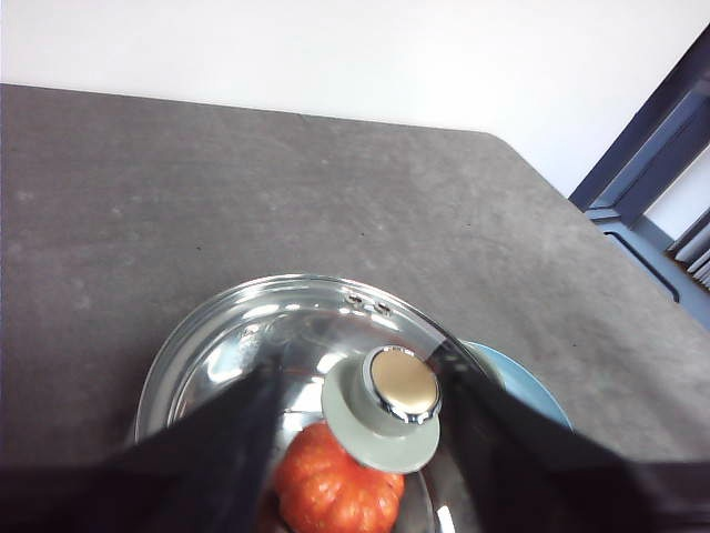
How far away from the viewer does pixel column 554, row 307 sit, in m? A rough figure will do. around 0.74m
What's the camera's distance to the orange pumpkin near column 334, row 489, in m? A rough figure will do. around 0.30m
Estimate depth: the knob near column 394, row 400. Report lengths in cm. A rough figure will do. around 25cm
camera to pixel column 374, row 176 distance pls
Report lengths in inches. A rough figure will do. around 32in
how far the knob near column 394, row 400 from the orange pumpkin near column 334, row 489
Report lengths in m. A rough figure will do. around 0.09m
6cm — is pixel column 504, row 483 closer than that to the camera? no
